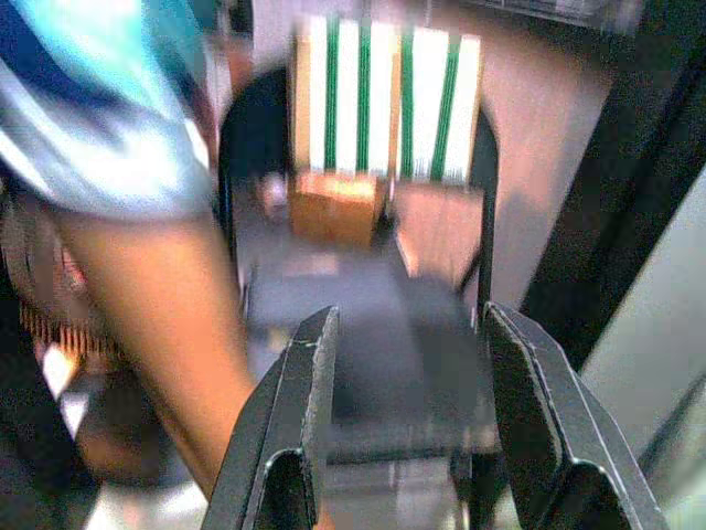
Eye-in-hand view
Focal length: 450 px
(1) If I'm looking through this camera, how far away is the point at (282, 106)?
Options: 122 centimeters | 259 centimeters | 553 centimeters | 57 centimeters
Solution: 57 centimeters
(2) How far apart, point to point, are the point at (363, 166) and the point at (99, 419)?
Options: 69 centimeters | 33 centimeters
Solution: 69 centimeters
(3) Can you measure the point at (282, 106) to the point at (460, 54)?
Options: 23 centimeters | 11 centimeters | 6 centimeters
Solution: 23 centimeters
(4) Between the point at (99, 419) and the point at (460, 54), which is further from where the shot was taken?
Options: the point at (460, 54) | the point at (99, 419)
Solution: the point at (99, 419)
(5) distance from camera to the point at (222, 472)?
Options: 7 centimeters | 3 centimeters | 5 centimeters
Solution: 7 centimeters
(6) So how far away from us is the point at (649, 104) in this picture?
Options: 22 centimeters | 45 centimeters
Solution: 45 centimeters
